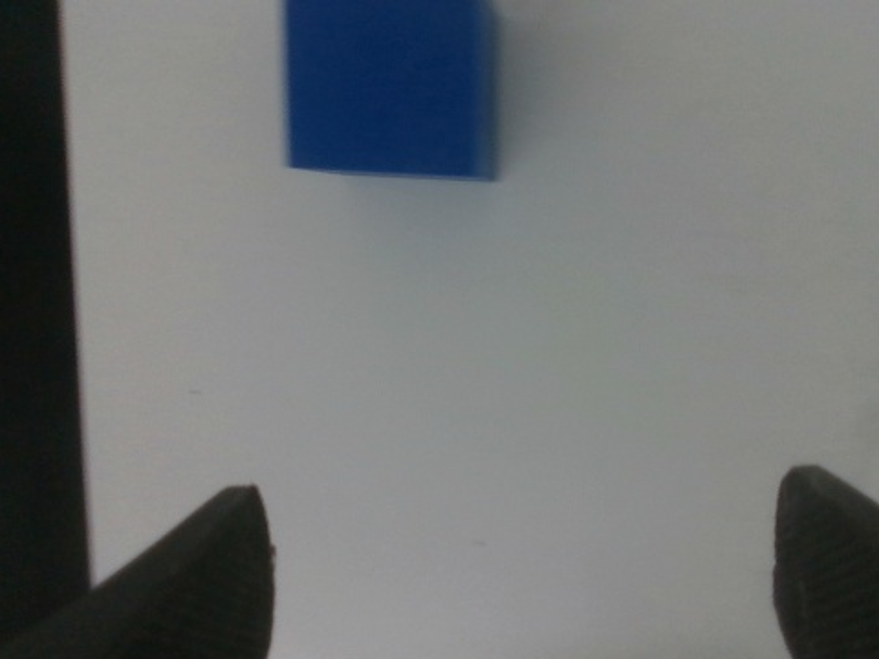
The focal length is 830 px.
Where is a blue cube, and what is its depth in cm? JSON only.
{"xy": [390, 57], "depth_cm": 20.9}
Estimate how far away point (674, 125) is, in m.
0.26
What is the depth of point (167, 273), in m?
0.28
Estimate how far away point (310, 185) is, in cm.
27.1
